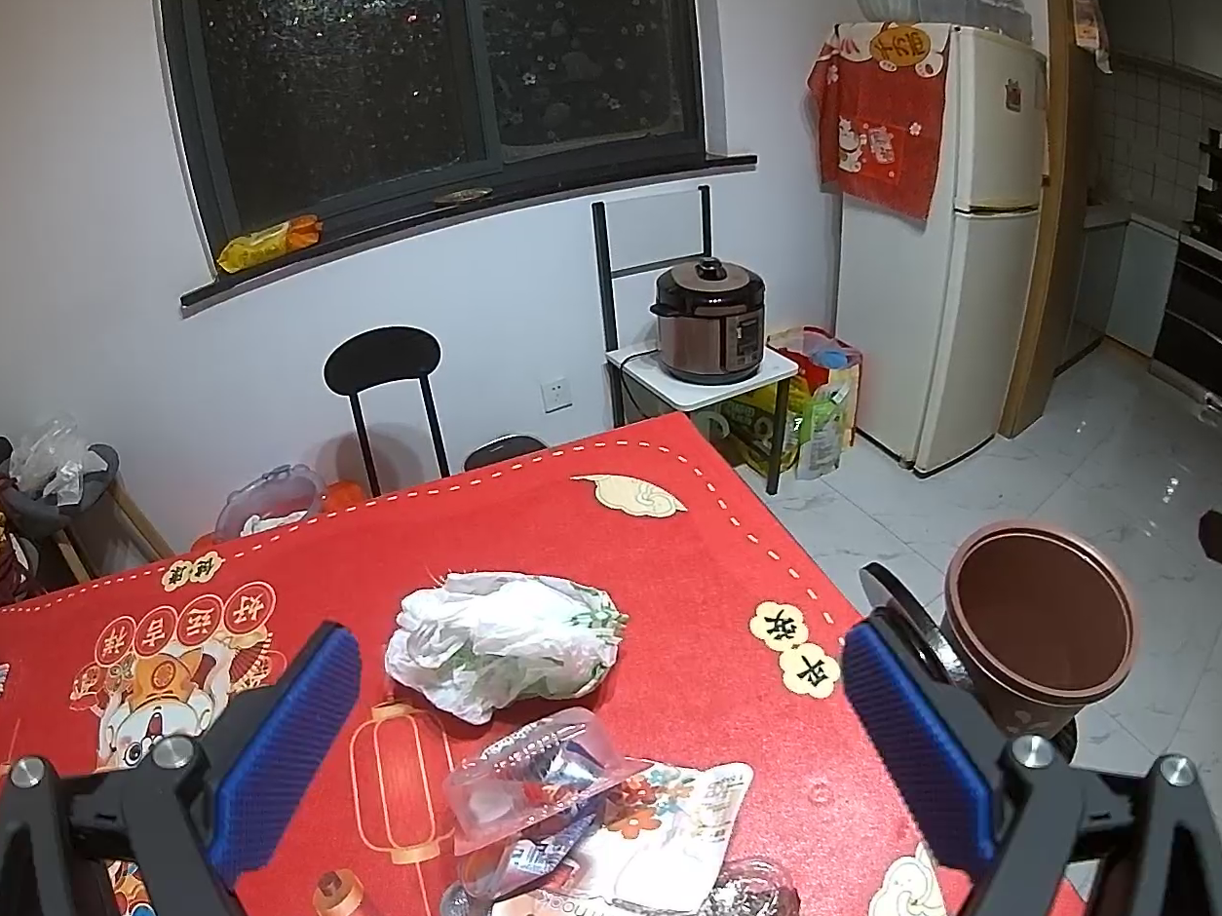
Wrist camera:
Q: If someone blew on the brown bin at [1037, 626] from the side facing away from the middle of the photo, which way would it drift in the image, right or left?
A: left
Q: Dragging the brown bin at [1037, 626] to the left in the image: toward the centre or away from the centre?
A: toward the centre
